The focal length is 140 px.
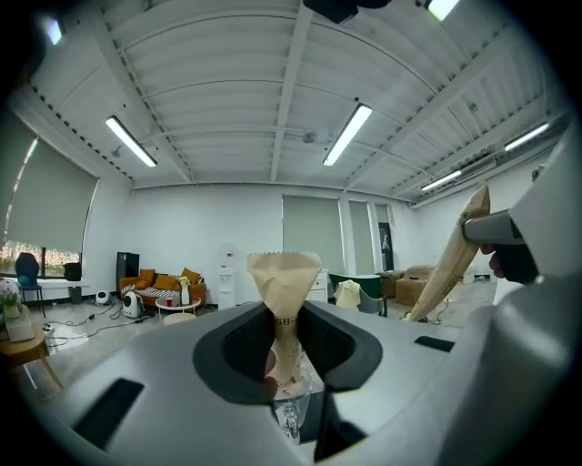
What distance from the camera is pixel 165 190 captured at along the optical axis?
255.7cm

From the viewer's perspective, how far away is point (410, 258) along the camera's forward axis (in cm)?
361.9

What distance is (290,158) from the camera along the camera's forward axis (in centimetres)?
245.0

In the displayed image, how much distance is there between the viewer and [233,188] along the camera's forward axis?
2905 mm

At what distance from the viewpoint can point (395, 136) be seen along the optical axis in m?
1.646

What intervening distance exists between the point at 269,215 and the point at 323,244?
143.3cm

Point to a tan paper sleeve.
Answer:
(284, 291)

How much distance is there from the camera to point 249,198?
294.2cm

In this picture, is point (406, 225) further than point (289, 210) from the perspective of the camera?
Yes

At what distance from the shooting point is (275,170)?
251.6 cm

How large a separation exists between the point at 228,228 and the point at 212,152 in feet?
5.015

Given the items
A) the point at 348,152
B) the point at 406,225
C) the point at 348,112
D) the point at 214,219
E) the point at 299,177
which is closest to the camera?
the point at 348,112

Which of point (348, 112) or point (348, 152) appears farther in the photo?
point (348, 152)

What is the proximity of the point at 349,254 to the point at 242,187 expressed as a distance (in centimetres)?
299.9

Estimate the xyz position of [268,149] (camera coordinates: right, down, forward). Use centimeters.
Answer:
(-35.6, -147.2, 217.3)

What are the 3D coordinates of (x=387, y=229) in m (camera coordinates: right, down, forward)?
(3.093, -0.118, 3.755)

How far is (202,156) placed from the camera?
211.0cm

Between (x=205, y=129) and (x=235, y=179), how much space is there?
1268mm
